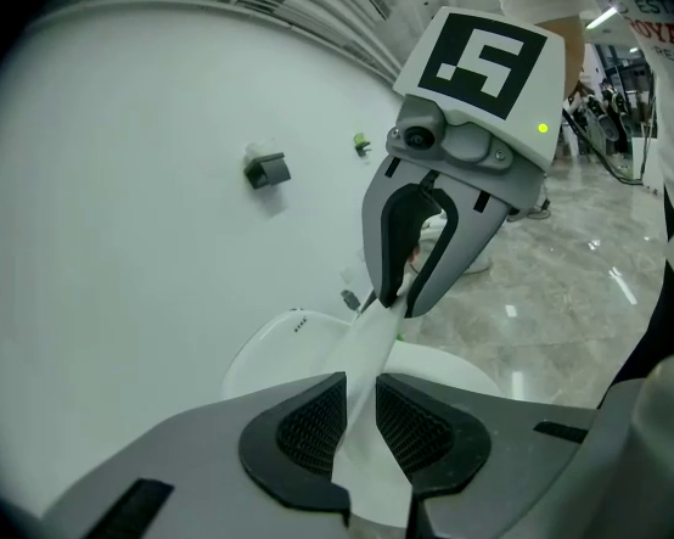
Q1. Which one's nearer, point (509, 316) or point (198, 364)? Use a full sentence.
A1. Weighing point (509, 316) against point (198, 364) for camera distance, the nearer is point (198, 364).

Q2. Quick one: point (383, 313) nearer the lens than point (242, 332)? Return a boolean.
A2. true

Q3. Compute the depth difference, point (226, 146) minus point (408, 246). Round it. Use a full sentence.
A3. Point (226, 146) is more remote from the camera than point (408, 246) by 53 cm.

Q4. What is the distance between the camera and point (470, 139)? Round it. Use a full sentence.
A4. Point (470, 139) sits 8 cm from the camera.

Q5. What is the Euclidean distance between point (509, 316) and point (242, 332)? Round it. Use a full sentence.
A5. A string stretched from point (509, 316) to point (242, 332) would measure 120 cm.

